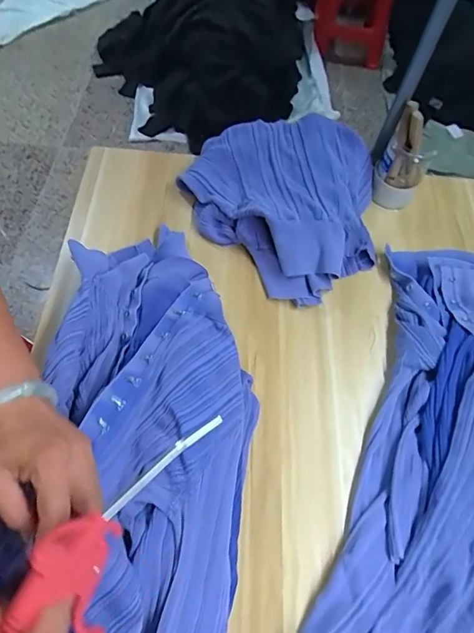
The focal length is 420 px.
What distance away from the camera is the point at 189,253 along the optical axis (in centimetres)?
66.0

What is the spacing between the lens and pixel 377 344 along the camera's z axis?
60.6 centimetres

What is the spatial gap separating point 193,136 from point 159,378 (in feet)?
4.82

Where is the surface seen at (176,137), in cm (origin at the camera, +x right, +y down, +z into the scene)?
(-24.8, -73.6, 173.5)

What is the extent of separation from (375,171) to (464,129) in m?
1.65

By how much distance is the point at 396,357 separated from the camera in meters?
0.58

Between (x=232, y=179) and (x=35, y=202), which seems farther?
(x=35, y=202)

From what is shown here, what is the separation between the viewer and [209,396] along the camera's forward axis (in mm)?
485

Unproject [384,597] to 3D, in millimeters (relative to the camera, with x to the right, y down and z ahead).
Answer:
(156, 297, 445)

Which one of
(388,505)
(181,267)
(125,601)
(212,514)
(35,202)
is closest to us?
(125,601)

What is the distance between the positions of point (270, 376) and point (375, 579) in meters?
0.26

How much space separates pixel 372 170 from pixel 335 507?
21.36 inches

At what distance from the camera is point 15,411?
314mm

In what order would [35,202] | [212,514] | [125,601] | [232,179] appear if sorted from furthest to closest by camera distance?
[35,202]
[232,179]
[212,514]
[125,601]

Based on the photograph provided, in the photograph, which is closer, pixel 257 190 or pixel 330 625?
pixel 330 625

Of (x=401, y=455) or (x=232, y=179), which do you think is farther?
(x=232, y=179)

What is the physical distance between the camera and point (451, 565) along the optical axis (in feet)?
1.49

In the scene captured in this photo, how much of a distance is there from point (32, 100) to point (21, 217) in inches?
25.07

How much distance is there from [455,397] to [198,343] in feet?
1.10

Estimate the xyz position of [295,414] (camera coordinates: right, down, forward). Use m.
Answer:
(0.078, 0.130, 0.557)

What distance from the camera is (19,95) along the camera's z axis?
5.920 ft

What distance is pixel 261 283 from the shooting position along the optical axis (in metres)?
0.65

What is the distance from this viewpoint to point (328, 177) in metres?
0.64
